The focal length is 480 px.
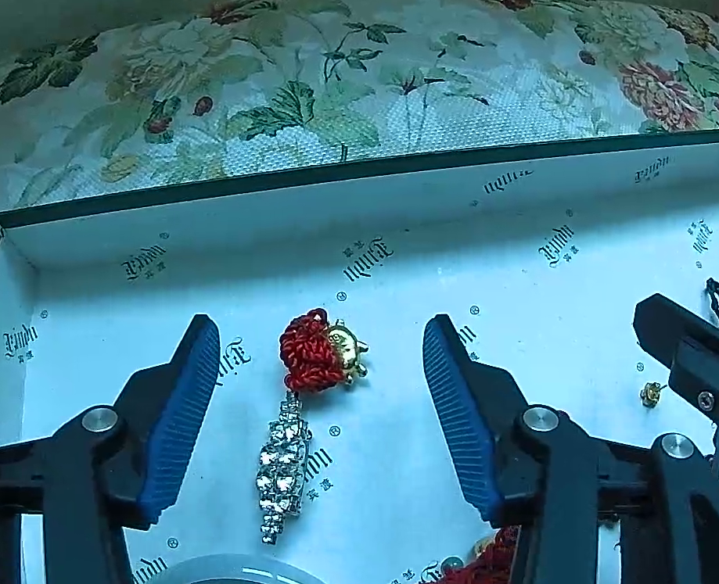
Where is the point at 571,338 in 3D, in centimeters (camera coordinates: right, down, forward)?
(7.2, 1.8, 15.4)

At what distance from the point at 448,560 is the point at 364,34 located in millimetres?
235

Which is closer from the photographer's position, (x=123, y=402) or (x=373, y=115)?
(x=123, y=402)

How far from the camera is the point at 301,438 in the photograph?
13.1cm

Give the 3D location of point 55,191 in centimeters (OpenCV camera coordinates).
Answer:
(-14.2, -4.2, 18.9)

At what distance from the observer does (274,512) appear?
4.67 inches

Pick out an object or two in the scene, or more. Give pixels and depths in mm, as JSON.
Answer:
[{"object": "rhinestone strip", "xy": [284, 466], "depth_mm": 125}, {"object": "floral cushion", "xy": [322, 78], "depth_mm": 207}]

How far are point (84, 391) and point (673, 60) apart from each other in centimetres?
39.3

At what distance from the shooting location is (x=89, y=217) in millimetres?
133

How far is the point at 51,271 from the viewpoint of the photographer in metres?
0.15

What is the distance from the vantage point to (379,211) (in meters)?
0.15

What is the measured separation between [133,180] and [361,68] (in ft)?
0.39

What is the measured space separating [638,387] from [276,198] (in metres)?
0.14

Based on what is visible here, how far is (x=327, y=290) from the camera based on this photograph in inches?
6.22

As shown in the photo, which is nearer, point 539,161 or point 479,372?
point 479,372

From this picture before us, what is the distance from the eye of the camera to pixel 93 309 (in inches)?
5.89

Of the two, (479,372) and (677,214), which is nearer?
(479,372)

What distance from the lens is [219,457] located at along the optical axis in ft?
0.44
